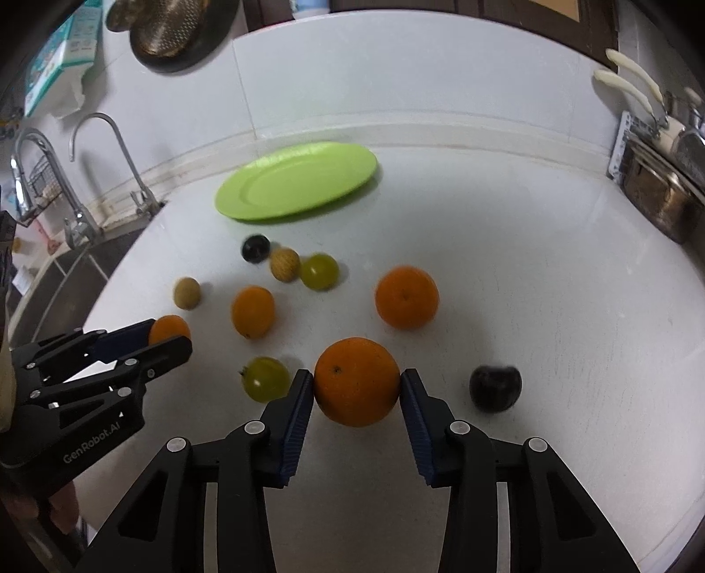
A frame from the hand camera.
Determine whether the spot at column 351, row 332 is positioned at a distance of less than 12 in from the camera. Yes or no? yes
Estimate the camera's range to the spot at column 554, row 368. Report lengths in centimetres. around 14.5 cm
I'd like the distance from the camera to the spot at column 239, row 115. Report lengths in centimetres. around 35.2 cm
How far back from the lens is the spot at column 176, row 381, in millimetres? around 168 mm
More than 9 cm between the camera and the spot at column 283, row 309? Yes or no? yes
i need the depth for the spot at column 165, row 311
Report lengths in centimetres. around 21.5 cm
